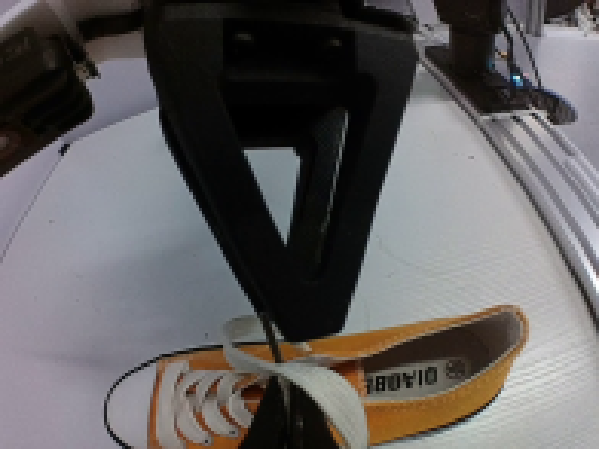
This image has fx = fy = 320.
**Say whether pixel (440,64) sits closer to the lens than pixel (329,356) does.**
nope

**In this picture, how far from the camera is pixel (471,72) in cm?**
around 34.4 centimeters

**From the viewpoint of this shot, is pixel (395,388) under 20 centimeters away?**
yep

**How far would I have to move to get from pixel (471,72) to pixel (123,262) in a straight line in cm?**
around 47.7 centimeters

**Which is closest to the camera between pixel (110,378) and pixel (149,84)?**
pixel (110,378)

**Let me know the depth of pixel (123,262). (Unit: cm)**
around 29.7 centimeters

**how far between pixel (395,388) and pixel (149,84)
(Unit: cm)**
around 62.1 centimeters

